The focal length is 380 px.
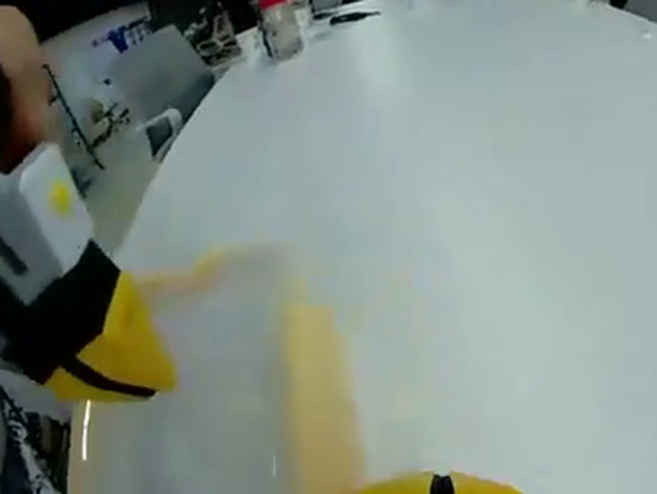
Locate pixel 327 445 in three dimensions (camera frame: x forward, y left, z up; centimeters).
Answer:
(17.2, 0.5, -9.8)

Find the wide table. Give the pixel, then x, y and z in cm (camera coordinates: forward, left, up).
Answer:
(563, 182), at (24.7, -17.6, 5.8)

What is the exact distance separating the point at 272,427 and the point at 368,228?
0.153 m

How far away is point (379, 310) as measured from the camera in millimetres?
220

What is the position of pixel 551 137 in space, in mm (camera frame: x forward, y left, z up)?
(295, -196, 111)

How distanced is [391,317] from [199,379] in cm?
13.7

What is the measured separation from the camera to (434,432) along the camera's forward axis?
0.157 meters

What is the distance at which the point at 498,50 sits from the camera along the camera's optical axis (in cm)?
51.1

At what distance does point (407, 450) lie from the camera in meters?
0.155

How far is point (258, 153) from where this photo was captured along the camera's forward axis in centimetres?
44.4

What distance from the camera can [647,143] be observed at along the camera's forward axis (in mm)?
255

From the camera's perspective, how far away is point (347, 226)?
285mm

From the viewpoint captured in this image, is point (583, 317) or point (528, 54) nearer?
point (583, 317)

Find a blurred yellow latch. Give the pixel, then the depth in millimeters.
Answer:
(318,413), 187 millimeters

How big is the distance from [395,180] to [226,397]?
0.690 ft

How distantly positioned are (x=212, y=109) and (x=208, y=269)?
51.7 cm

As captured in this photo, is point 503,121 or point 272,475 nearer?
point 272,475

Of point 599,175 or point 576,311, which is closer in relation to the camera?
point 576,311

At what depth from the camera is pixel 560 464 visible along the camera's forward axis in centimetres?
12.1
